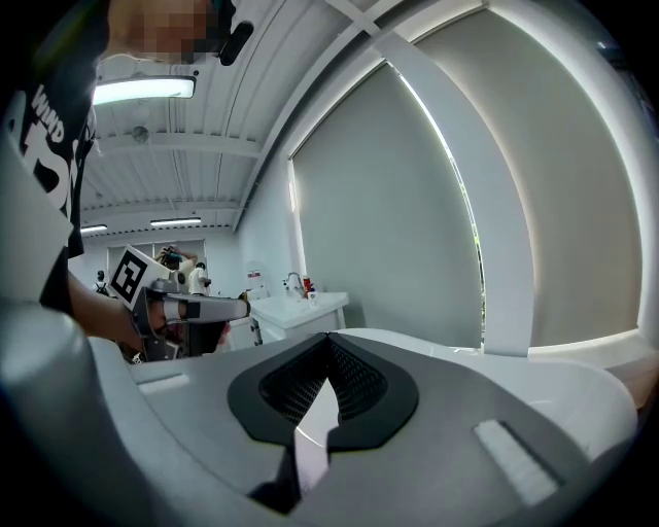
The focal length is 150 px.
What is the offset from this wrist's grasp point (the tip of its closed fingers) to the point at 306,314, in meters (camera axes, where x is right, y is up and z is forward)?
(-0.128, -0.266, 0.735)

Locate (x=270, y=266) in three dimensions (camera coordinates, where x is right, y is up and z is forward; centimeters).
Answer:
(-89.8, -11.8, 223.3)

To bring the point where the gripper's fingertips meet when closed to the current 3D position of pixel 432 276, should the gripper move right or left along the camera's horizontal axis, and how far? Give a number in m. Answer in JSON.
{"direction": "right", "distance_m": 0.591}

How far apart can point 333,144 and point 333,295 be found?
4.435ft

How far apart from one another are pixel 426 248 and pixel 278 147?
84.75 inches

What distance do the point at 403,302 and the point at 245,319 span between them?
1427 millimetres

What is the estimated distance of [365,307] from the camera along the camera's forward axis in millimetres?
1163

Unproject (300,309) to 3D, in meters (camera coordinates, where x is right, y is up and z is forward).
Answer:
(-0.196, -0.333, 0.971)

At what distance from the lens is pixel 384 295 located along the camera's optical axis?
1029mm

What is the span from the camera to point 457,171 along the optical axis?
23.55 inches

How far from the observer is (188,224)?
11.517 ft

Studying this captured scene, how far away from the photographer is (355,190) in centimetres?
114.0

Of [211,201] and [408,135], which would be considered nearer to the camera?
[408,135]

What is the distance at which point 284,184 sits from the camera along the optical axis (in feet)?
5.72

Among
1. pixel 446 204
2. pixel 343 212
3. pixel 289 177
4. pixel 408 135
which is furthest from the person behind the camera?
pixel 289 177

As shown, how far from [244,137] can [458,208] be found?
2.42 meters

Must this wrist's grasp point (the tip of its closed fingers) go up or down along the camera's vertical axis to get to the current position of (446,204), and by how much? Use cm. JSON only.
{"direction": "up", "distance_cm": 34.3}

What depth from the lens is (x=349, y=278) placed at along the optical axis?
4.141ft

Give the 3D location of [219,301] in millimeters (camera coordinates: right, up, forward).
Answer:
(-133, -52, 161)

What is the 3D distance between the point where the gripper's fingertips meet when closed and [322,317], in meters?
0.91

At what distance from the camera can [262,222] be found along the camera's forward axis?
2.41m

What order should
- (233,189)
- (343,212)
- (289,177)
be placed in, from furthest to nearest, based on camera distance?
(233,189) → (289,177) → (343,212)

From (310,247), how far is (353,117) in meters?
1.30

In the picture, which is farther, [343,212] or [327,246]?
[327,246]

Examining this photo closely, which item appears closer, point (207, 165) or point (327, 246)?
point (327, 246)

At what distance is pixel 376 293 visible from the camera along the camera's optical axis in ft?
3.54

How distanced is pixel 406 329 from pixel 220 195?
12.481 ft
